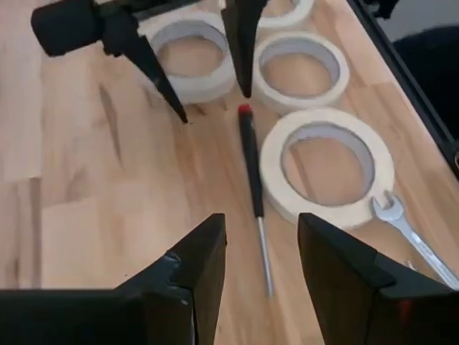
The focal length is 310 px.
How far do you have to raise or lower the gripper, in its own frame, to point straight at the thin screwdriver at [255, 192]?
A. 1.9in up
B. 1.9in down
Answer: B
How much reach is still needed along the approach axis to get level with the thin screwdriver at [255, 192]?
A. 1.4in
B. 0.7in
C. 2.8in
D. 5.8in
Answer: D
